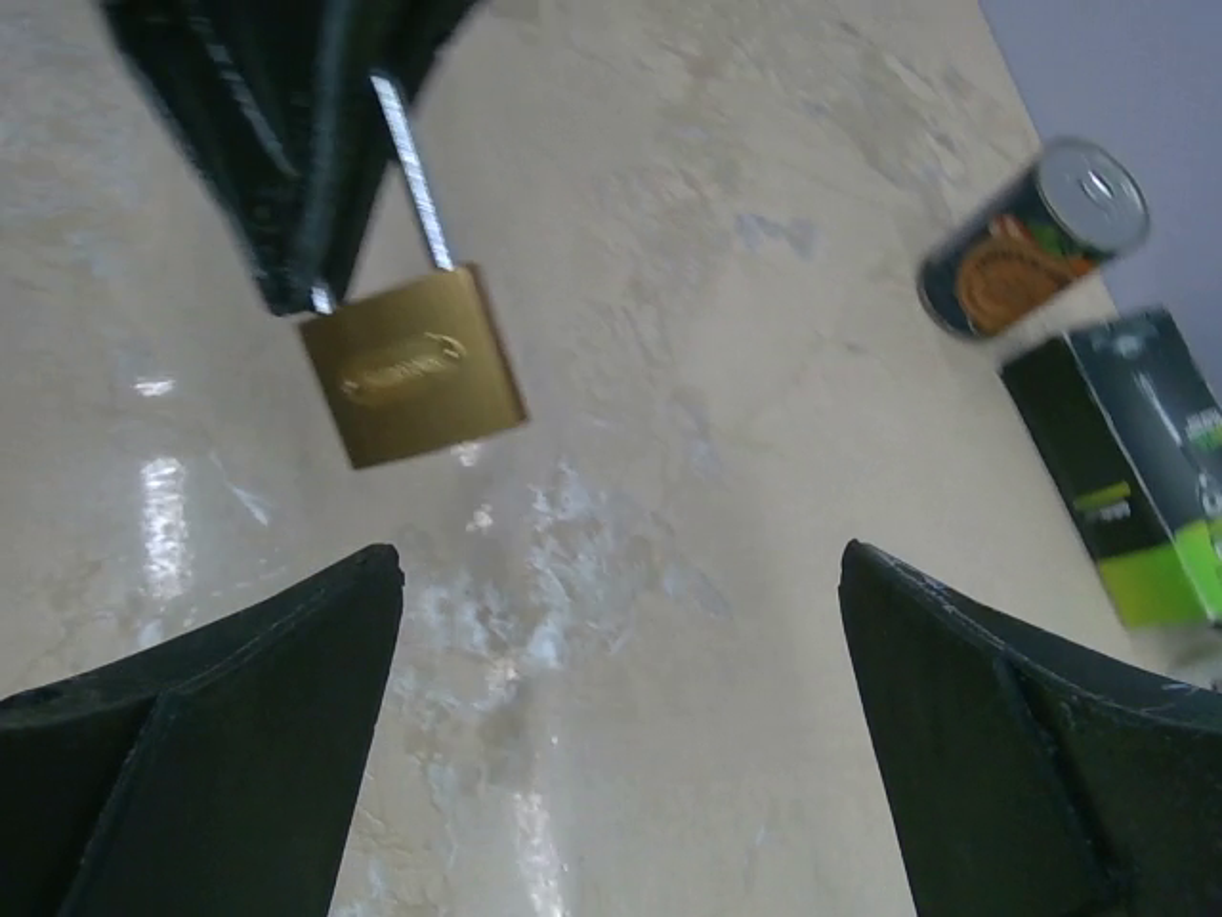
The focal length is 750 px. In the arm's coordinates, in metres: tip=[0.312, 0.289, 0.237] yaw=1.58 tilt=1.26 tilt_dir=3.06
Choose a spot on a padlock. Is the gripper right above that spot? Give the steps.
Padlock: at (409, 362)
Going straight down, the gripper lands at: (498, 674)
Offset right in the picture ≈ -0.046 m
Offset up in the picture ≈ 0.061 m
Picture right, in the arm's axes = (cos(yaw), sin(yaw)) = (cos(1.58), sin(1.58)) = (-0.009, 1.000)
Picture up, in the arm's axes = (-sin(yaw), cos(yaw)) = (-1.000, -0.009)
Move = offset right · picture right + offset up · picture up = -0.046 · (-0.009, 1.000) + 0.061 · (-1.000, -0.009) = (-0.061, -0.047) m
Target = tip + move = (0.312, 0.289) + (-0.061, -0.047) = (0.251, 0.242) m
Length of the move = √((-0.061)² + (-0.047)²) = 0.077 m
Lined up (within 0.02 m)? 0.077 ≥ 0.02, so no
